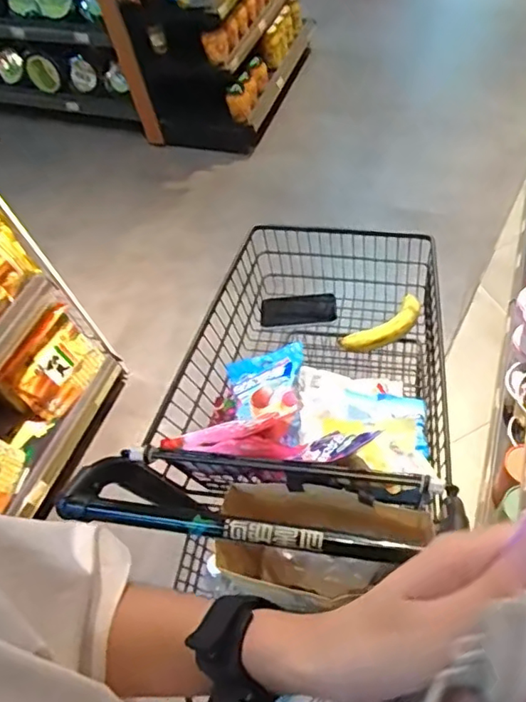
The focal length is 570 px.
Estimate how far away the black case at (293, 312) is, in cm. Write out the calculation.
Endpoints: (260, 313), (337, 307)
Physical size ≈ 16.2 cm
Size in pixels = √((337 - 260)² + (313 - 307)²) = 77 px
Depth = focal length × physical size / size in pixels = 570 × 16.2 / 77 = 119.9 cm
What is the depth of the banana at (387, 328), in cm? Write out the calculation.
Endpoints: (344, 351), (420, 302)
Physical size ≈ 17.8 cm
Size in pixels = √((420 - 344)² + (351 - 302)²) = 90 px
Depth = focal length × physical size / size in pixels = 570 × 17.8 / 90 = 112.7 cm
